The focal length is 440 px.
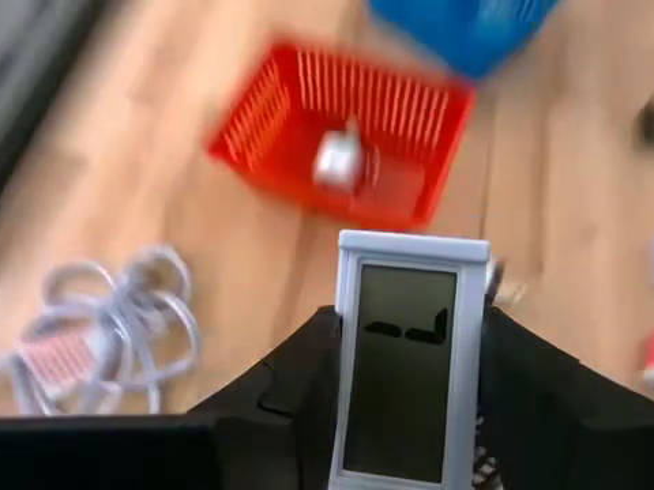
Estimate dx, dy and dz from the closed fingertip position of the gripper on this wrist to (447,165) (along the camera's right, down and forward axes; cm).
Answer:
(7.4, -8.2, 22.6)

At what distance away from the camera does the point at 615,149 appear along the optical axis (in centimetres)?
40.0

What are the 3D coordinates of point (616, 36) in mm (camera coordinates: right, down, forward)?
(332, -240, 475)

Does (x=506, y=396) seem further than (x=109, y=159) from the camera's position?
No

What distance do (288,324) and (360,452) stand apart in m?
0.26

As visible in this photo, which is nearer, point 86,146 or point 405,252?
point 405,252

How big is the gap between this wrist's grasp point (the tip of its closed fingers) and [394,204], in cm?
28.3

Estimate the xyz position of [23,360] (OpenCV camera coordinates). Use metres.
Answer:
(-0.235, 0.090, 0.361)

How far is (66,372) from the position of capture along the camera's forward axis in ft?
1.16

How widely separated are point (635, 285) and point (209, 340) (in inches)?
13.55

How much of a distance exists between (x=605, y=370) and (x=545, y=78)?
12.12 inches

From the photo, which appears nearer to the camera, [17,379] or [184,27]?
[17,379]

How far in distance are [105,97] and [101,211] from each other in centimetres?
14.8

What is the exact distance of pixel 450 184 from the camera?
1.307 ft

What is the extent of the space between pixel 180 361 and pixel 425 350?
27.7 cm

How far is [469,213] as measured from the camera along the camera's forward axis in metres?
0.38

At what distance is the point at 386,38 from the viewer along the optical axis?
0.49m

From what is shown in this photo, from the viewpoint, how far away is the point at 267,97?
0.39m

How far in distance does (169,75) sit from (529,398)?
1.709 ft

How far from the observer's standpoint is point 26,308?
379 mm

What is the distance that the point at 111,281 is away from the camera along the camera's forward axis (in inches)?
15.13

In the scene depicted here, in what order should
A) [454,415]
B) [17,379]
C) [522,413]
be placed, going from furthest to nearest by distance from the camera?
[17,379]
[454,415]
[522,413]

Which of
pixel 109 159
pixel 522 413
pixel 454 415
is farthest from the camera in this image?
pixel 109 159

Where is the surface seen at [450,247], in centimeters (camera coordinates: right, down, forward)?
(2.7, 0.0, 9.4)

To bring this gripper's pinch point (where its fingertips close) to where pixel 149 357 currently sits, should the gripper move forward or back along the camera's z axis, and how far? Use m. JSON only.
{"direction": "forward", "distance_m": 0.226}

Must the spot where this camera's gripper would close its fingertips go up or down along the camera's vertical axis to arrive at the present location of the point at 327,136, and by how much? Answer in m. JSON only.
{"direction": "up", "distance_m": 0.120}

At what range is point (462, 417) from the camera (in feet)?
0.30
